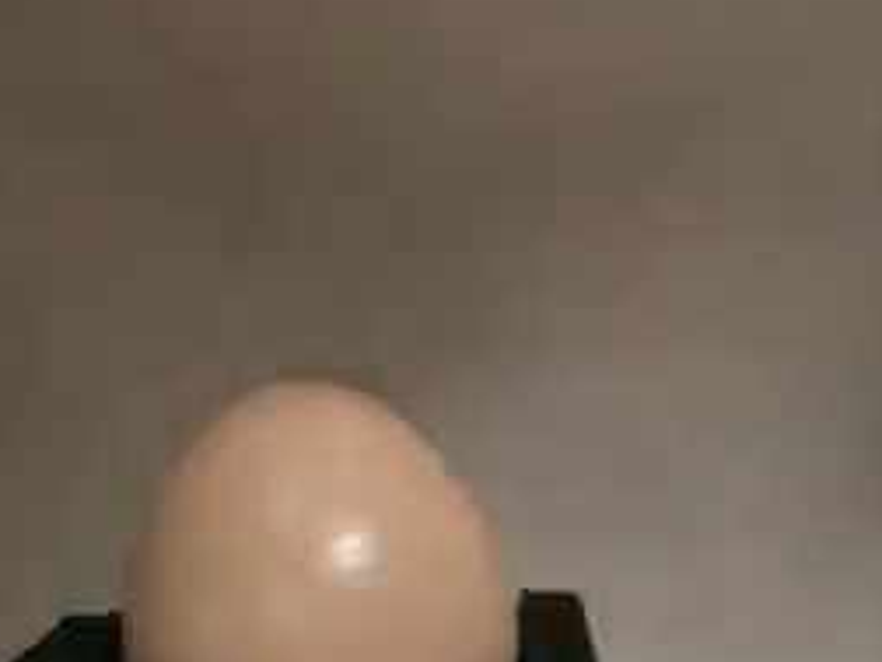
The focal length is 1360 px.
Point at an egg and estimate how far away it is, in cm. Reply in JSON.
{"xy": [323, 642], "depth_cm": 13.4}
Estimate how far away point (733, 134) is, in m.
0.30
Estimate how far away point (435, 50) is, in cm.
27.4
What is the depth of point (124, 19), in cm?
25.4
